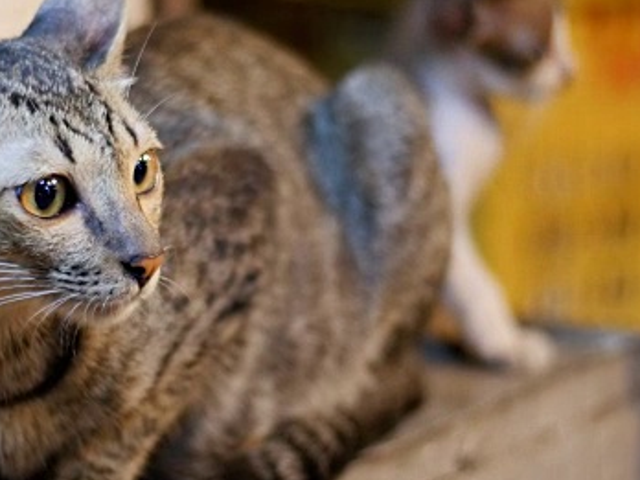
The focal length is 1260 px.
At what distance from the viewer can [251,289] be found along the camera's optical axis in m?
1.61

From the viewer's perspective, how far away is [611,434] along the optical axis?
2190 mm

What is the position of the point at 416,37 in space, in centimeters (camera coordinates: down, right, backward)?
(-38, 18, -243)

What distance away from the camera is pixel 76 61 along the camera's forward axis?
130cm

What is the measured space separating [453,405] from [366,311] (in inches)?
8.4

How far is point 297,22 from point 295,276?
194 cm

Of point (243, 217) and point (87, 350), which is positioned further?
point (243, 217)

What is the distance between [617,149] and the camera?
4041 mm

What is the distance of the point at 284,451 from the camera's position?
159 centimetres

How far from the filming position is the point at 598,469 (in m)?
2.17

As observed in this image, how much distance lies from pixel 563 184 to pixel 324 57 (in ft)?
3.03

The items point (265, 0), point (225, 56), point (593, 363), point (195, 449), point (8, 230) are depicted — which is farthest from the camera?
point (265, 0)

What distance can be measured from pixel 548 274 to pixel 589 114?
20.2 inches

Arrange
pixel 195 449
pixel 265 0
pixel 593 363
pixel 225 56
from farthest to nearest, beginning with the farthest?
pixel 265 0 > pixel 593 363 > pixel 225 56 > pixel 195 449

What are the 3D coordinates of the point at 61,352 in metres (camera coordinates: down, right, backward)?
(0.12, -0.27, -1.33)

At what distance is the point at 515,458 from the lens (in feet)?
6.48

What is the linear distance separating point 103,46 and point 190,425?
50 centimetres

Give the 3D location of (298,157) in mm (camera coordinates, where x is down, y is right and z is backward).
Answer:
(-122, -31, -1869)

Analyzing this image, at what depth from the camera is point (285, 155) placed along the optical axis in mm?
1818

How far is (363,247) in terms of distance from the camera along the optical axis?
192cm

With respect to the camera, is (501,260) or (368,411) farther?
(501,260)

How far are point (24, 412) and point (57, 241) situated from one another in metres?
0.26

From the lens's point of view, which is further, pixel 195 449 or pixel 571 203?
pixel 571 203
